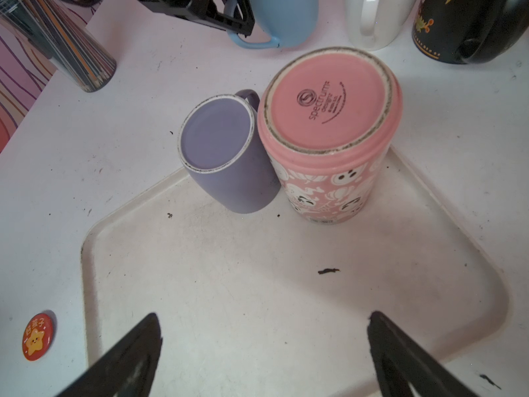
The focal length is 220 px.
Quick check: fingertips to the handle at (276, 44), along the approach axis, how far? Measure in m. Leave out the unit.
0.269
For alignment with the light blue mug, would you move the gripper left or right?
right
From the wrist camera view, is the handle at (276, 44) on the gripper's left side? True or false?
False
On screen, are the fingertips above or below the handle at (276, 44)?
Below
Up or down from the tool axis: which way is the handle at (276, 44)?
up
